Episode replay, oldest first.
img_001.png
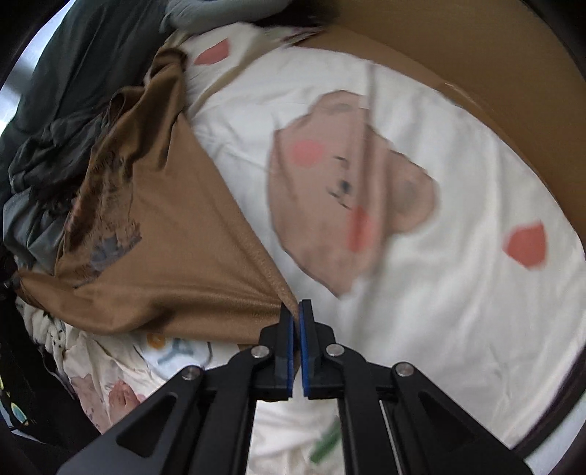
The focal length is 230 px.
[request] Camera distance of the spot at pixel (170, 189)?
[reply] 21.2 cm
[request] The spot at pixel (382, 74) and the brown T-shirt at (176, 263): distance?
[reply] 31.4 cm
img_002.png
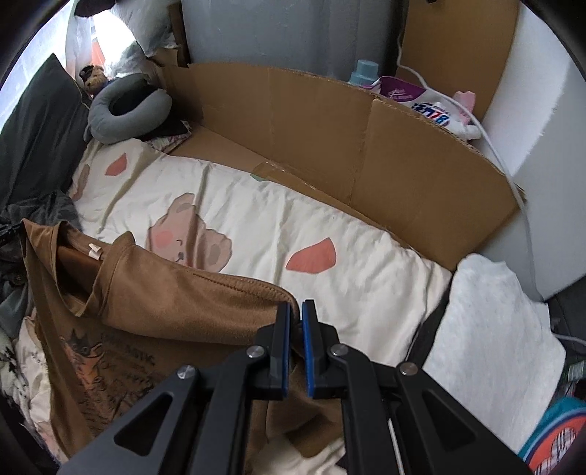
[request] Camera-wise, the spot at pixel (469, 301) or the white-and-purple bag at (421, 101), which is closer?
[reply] The spot at pixel (469, 301)
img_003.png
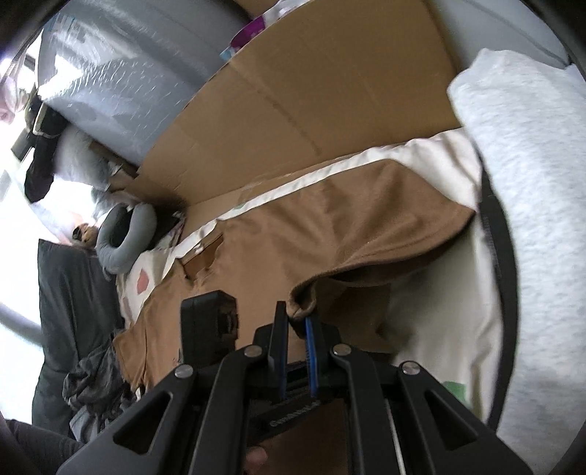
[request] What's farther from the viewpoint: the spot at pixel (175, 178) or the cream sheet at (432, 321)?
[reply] The spot at pixel (175, 178)
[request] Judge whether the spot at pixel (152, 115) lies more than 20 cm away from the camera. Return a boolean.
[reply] True
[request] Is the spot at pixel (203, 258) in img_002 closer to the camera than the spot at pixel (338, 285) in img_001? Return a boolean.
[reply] False
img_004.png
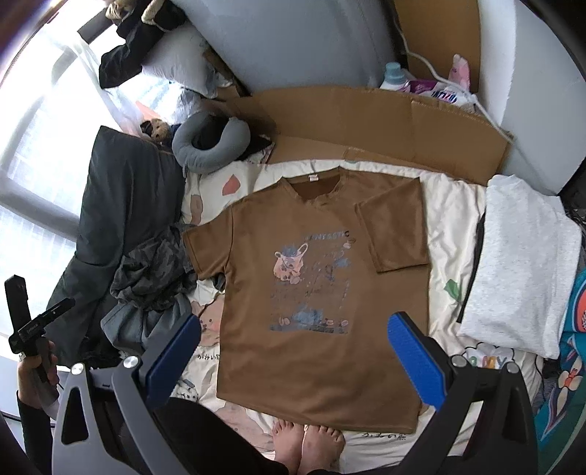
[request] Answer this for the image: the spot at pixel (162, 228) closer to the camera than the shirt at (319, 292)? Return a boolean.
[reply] False
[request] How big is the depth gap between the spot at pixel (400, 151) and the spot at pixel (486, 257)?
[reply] 17.7 cm
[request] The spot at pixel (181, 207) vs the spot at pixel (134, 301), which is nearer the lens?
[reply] The spot at pixel (134, 301)
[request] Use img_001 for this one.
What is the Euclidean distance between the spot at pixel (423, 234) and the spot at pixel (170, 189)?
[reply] 24.8 cm
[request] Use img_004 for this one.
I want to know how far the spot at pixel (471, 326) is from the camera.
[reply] 32.9 cm
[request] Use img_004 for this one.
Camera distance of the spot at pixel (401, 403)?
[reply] 37.0 cm
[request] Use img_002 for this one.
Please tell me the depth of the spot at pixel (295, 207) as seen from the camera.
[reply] 39.9 cm
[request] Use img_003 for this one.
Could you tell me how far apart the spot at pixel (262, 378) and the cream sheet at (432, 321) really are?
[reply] 15.2 cm
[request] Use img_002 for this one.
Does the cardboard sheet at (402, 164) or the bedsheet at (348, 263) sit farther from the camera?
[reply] The bedsheet
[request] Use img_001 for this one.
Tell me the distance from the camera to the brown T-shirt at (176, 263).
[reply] 17.8 cm
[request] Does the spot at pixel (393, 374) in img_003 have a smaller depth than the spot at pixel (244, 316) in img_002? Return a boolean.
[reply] True
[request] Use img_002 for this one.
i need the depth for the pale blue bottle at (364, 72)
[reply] 29.4 cm
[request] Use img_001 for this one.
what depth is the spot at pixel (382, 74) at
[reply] 20.2 cm
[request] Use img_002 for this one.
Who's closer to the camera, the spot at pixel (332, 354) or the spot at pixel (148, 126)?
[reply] The spot at pixel (332, 354)
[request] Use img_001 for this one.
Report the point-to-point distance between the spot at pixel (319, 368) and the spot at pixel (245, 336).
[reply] 9.1 cm
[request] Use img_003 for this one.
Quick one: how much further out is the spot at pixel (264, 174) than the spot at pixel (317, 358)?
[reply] 36.1 cm
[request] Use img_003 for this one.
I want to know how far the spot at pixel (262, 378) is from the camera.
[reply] 6.9 cm
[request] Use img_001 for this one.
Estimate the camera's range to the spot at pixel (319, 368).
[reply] 7.3 cm
